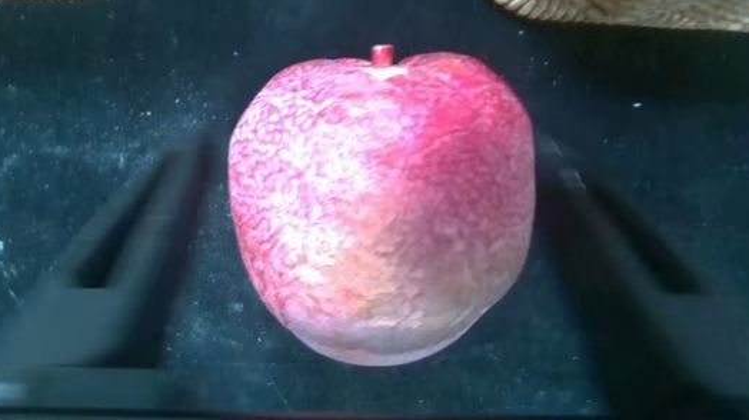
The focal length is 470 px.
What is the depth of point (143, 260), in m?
0.090
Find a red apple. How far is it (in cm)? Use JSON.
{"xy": [383, 147], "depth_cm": 8.0}
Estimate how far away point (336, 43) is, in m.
0.130
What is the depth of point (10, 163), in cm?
14.1
